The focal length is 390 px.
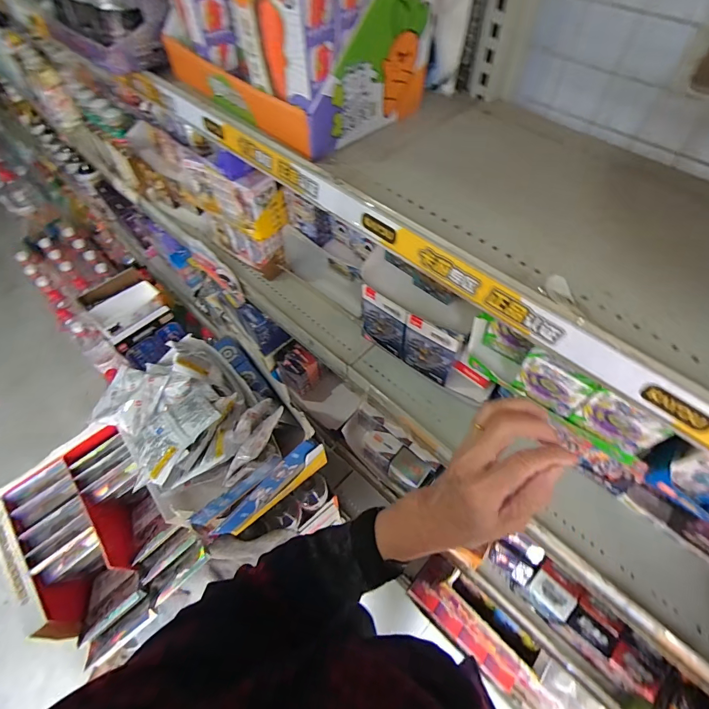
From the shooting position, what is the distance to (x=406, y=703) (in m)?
0.255

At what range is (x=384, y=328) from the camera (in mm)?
708

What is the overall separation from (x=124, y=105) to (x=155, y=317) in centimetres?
51.2

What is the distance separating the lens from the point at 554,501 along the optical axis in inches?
23.23

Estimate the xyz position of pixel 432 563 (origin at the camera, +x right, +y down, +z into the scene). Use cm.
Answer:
(21.0, 56.3, 104.7)

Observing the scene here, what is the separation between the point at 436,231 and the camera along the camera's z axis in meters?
0.369

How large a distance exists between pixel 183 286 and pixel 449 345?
0.961 metres

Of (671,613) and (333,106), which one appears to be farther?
(671,613)

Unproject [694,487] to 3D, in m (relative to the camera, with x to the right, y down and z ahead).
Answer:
(0.404, 0.158, 0.462)

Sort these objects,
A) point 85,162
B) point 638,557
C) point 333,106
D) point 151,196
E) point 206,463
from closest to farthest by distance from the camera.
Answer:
1. point 333,106
2. point 206,463
3. point 638,557
4. point 151,196
5. point 85,162

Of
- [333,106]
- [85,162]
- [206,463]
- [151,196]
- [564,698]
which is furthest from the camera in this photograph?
[85,162]

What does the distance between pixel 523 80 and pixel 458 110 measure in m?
0.105

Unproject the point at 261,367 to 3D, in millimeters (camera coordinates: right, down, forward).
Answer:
(-168, 24, 702)

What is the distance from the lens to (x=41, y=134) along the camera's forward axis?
152.9 centimetres

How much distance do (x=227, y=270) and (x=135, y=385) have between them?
0.366m

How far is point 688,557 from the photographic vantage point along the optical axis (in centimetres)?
54.5

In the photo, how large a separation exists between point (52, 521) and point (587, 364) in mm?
738

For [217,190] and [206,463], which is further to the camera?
[217,190]

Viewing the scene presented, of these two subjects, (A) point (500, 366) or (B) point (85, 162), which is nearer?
(A) point (500, 366)

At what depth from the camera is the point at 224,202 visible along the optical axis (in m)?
0.759

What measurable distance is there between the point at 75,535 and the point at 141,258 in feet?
3.355

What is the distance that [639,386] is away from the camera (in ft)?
0.945

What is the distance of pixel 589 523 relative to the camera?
1.883ft
